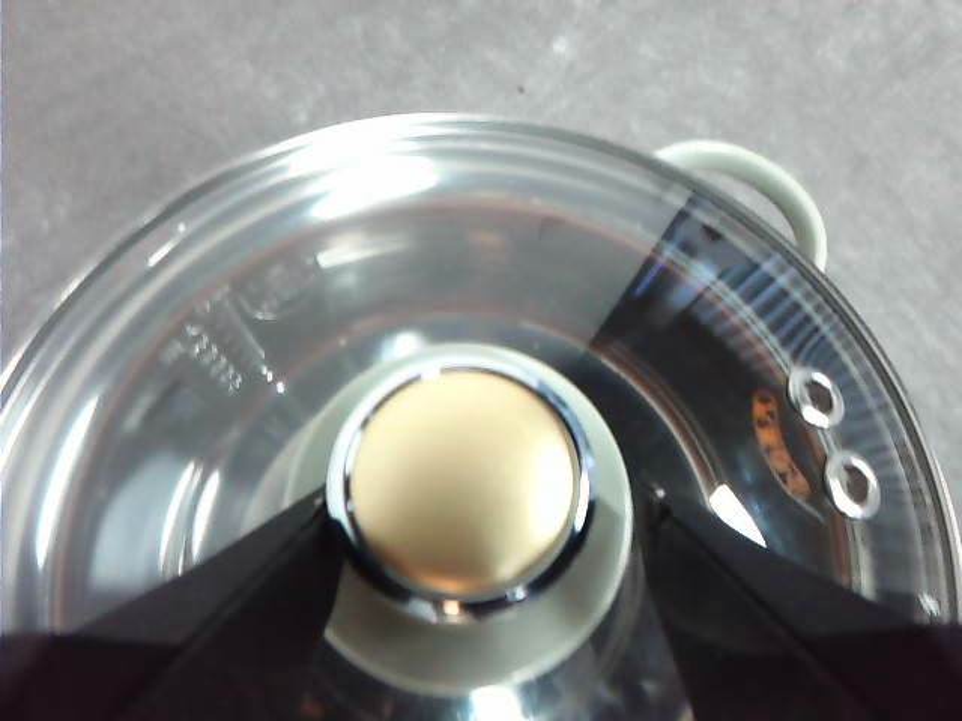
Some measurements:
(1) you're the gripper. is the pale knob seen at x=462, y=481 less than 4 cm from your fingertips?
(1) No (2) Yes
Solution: 2
